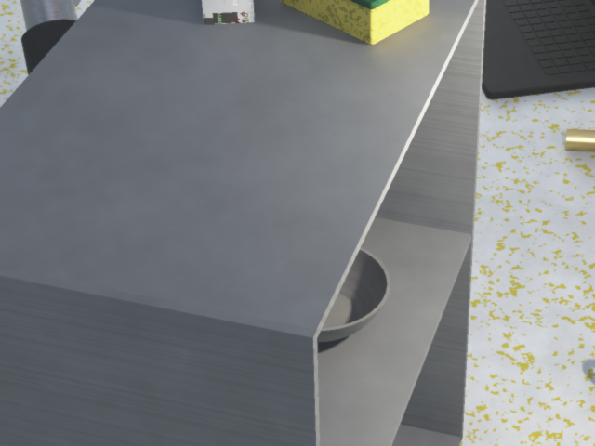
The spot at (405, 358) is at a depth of 4.0 feet.
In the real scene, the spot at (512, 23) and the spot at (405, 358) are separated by 3.3 feet, point to point.
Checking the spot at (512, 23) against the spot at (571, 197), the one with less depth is the spot at (571, 197).
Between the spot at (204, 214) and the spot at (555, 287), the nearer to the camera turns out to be the spot at (204, 214).
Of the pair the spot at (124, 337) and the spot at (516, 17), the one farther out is the spot at (516, 17).
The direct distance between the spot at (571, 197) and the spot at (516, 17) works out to 1.3 feet.
